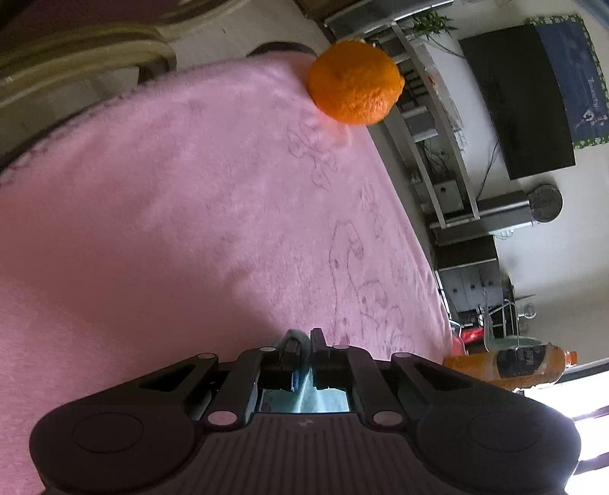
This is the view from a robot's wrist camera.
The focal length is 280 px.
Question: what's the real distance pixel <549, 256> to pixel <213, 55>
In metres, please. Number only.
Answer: 2.96

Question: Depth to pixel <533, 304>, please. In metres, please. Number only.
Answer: 2.15

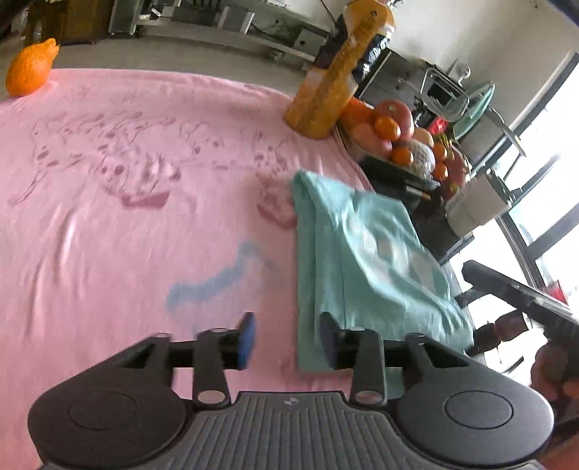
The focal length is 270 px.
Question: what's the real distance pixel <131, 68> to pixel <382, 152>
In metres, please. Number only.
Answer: 1.47

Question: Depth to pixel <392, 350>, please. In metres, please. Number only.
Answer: 0.09

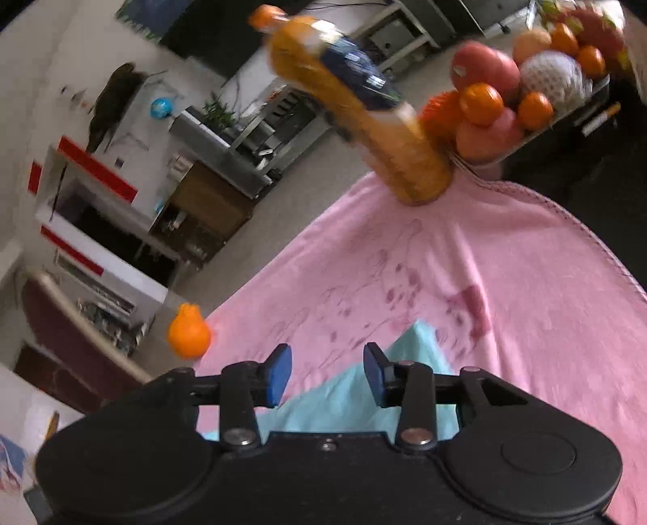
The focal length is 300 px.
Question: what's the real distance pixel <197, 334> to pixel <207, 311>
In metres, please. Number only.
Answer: 1.46

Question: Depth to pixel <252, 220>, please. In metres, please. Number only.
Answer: 2.16

